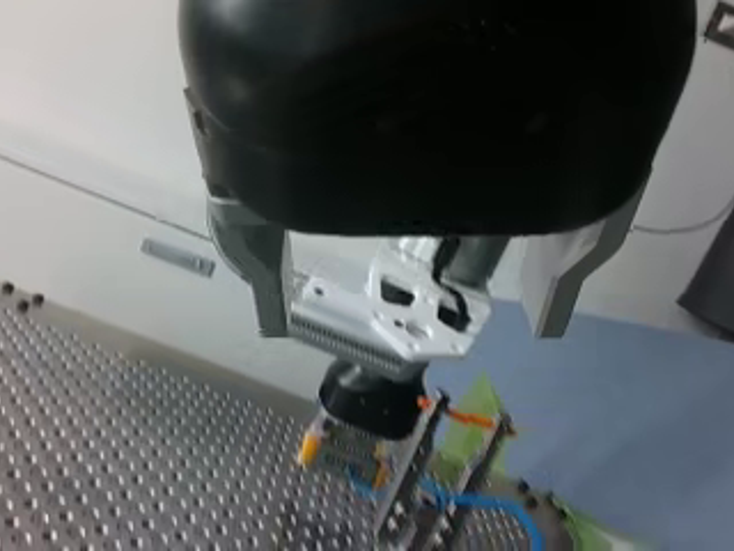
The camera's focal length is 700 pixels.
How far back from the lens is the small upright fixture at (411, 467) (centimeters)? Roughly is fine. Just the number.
26
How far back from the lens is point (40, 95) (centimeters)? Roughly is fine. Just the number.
123
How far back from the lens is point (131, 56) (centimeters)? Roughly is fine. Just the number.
123
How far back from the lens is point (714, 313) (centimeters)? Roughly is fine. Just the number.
124
